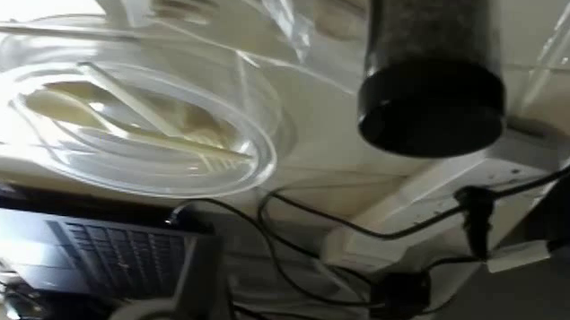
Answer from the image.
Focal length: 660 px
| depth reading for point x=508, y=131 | 378 mm |
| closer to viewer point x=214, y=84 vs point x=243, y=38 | Point x=243, y=38 |
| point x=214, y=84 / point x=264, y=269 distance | 369 mm |
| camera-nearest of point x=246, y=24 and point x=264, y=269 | Point x=246, y=24 |
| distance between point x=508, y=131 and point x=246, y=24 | 172 mm |
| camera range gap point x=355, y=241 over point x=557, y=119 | 198 mm |
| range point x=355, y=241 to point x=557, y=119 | 236 mm |
